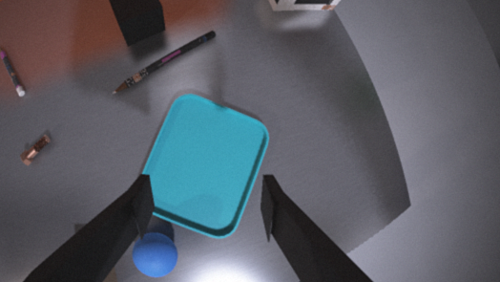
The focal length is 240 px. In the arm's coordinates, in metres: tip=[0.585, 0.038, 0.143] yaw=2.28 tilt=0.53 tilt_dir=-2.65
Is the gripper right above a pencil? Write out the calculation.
Pencil: pixel (11, 73)
Where the gripper would land: (200, 186)
Offset right in the picture ≈ -0.255 m
Offset up in the picture ≈ 0.129 m
Picture right, in the arm's axes = (cos(yaw), sin(yaw)) = (cos(2.28), sin(2.28)) = (-0.651, 0.759)
Picture up, in the arm's axes = (-sin(yaw), cos(yaw)) = (-0.759, -0.651)
Move = offset right * picture right + offset up * picture up = -0.255 * (-0.651, 0.759) + 0.129 * (-0.759, -0.651) = (0.068, -0.278) m
Goal = tip + move = (0.585, 0.038) + (0.068, -0.278) = (0.653, -0.240) m
Length of the move = sqrt(0.068^2 + (-0.278)^2) = 0.286 m
Lined up (within 0.02 m)? 0.286 >= 0.02, so no
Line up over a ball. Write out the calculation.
Ball: pixel (155, 254)
Where the gripper would land: (200, 186)
Offset right in the picture ≈ -0.040 m
Offset up in the picture ≈ -0.058 m
Picture right, in the arm's axes = (cos(yaw), sin(yaw)) = (cos(2.28), sin(2.28)) = (-0.651, 0.759)
Picture up, in the arm's axes = (-sin(yaw), cos(yaw)) = (-0.759, -0.651)
Move = offset right * picture right + offset up * picture up = -0.040 * (-0.651, 0.759) + (-0.058) * (-0.759, -0.651) = (0.070, 0.007) m
Goal = tip + move = (0.585, 0.038) + (0.070, 0.007) = (0.655, 0.045) m
Length of the move = sqrt(0.070^2 + 0.007^2) = 0.070 m
Lined up before moving (within 0.02 m)? 0.070 >= 0.02, so no
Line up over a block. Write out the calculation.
Block: pixel (135, 6)
Where the gripper would land: (200, 186)
Offset right in the picture ≈ -0.074 m
Offset up in the picture ≈ 0.179 m
Picture right, in the arm's axes = (cos(yaw), sin(yaw)) = (cos(2.28), sin(2.28)) = (-0.651, 0.759)
Picture up, in the arm's axes = (-sin(yaw), cos(yaw)) = (-0.759, -0.651)
Move = offset right * picture right + offset up * picture up = -0.074 * (-0.651, 0.759) + 0.179 * (-0.759, -0.651) = (-0.088, -0.173) m
Goal = tip + move = (0.585, 0.038) + (-0.088, -0.173) = (0.497, -0.135) m
Length of the move = sqrt((-0.088)^2 + (-0.173)^2) = 0.194 m
Lined up before moving (within 0.02 m)? 0.194 >= 0.02, so no
